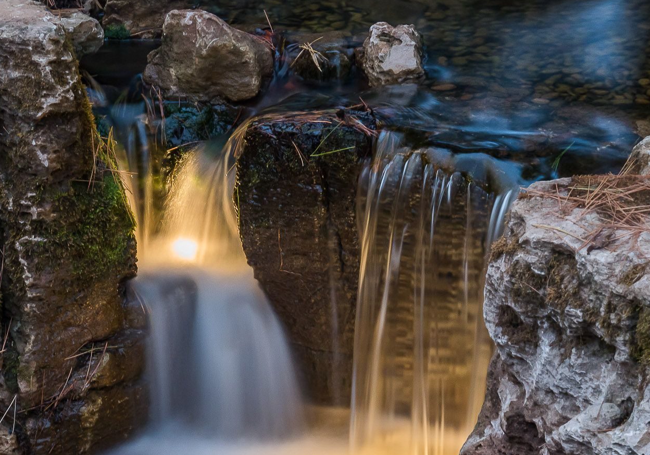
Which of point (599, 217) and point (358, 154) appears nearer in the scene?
point (599, 217)

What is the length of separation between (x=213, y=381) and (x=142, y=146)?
1.42m

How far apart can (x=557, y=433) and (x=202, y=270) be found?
2.83 meters

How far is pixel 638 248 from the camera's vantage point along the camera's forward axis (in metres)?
2.35

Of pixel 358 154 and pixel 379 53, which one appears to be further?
pixel 379 53

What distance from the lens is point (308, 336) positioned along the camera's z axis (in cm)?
465

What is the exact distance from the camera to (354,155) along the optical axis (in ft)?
14.3

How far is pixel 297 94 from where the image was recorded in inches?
214

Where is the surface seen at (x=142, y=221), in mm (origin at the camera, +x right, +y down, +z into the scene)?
(-1028, -33, 5014)

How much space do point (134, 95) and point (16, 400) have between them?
2059 mm

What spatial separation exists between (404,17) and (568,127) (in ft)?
7.14

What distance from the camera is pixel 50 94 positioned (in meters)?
3.77

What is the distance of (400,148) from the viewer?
14.4 ft

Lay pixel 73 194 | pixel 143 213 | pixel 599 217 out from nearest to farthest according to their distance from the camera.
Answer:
1. pixel 599 217
2. pixel 73 194
3. pixel 143 213

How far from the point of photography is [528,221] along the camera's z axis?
256 centimetres

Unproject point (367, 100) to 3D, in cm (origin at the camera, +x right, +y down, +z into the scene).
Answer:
(25, -74, 520)

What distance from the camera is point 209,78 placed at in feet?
17.2

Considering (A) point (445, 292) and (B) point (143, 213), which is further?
(B) point (143, 213)

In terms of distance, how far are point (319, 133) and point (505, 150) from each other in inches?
36.8

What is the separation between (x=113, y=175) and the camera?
14.0 ft

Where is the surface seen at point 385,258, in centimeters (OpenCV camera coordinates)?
(30, 16, 435)

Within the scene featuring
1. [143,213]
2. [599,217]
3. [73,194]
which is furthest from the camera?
[143,213]

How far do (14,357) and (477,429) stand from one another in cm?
228
